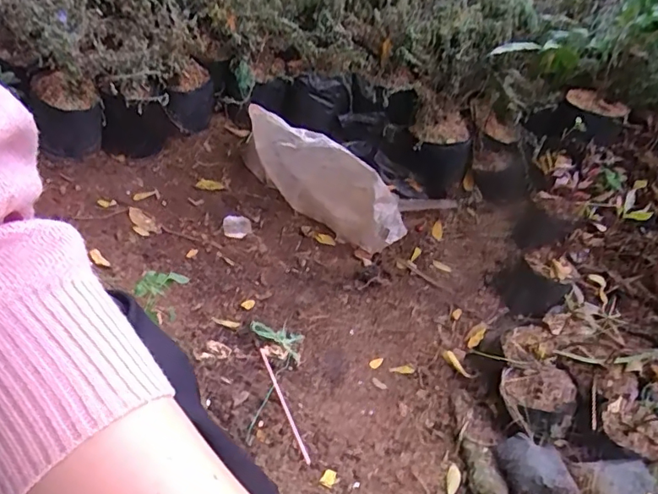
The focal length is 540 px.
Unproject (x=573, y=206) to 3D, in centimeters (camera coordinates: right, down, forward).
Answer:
(52.2, -8.6, 119.2)

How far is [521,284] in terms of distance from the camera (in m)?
1.155

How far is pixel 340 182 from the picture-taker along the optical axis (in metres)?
1.194

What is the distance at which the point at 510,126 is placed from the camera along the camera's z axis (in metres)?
1.411

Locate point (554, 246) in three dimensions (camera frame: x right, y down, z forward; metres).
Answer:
(0.459, -0.001, 1.132)

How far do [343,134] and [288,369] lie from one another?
714 millimetres

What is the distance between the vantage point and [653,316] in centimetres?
111.0

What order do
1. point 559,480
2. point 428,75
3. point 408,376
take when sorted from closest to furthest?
point 559,480
point 408,376
point 428,75

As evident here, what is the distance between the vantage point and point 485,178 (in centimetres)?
139.3

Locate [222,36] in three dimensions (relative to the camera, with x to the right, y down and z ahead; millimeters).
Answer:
(-268, -527, 1337)

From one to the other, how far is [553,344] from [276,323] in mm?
517

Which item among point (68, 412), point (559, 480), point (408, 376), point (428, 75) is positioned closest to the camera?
point (68, 412)

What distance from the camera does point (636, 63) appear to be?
1279 millimetres

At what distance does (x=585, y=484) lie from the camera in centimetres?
82.0

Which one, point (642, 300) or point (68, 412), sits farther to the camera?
point (642, 300)

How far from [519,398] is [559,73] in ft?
2.779

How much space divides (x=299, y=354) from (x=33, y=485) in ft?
2.837

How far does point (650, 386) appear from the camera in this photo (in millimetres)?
921

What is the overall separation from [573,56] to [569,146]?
0.227 meters

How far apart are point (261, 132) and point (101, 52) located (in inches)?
15.54

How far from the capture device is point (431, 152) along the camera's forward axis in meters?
1.369

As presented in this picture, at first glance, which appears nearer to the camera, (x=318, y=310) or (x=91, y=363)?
(x=91, y=363)

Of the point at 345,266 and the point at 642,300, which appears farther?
the point at 345,266
